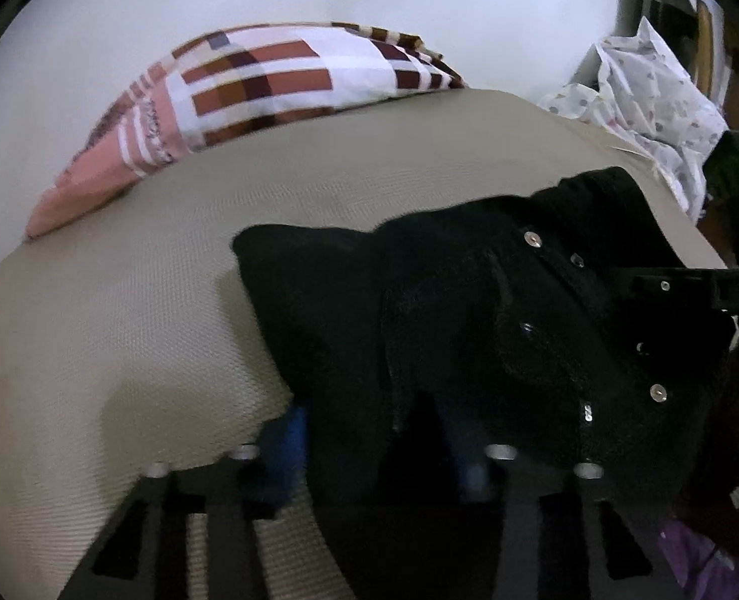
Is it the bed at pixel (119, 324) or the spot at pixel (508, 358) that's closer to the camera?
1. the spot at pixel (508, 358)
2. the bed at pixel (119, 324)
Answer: 1.
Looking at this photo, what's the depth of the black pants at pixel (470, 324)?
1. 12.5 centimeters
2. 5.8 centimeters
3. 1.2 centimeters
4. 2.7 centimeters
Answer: 1.
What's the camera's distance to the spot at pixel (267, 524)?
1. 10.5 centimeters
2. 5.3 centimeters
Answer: 1.
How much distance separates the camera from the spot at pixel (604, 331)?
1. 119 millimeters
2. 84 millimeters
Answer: 1.
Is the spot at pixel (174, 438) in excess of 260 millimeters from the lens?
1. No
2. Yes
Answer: 1.
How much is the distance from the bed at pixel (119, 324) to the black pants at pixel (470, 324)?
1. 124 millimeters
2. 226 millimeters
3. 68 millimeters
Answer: 2.
